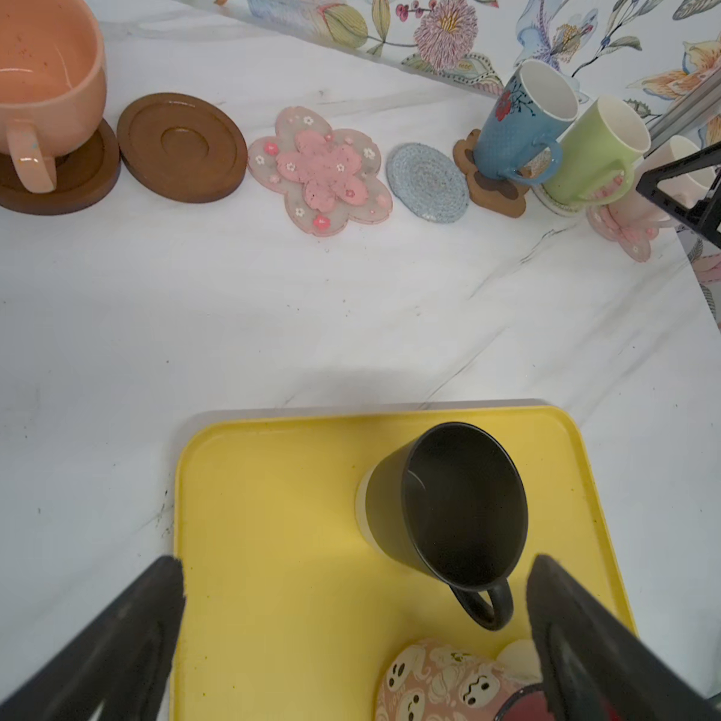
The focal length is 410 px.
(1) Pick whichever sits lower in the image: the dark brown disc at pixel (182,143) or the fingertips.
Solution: the fingertips
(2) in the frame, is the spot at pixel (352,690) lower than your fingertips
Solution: yes
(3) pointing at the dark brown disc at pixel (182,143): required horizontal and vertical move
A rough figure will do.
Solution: left by 152 millimetres / up by 80 millimetres
